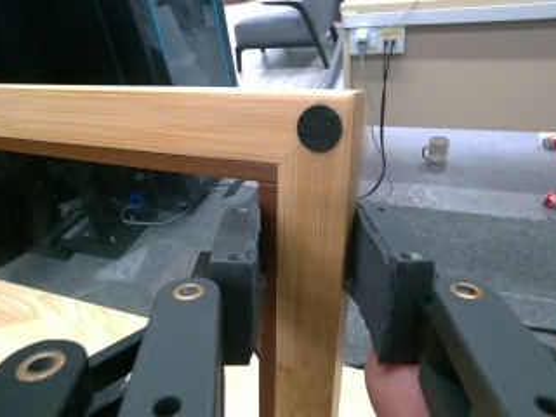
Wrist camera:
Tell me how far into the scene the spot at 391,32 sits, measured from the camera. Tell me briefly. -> 46.2 inches or so.
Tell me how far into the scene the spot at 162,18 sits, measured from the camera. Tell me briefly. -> 55.9 inches or so.
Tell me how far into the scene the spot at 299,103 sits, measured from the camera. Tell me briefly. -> 3.4 inches or so.
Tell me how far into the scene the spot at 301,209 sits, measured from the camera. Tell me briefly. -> 3.6 inches or so.
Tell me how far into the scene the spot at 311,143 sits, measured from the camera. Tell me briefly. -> 3.4 inches or so.
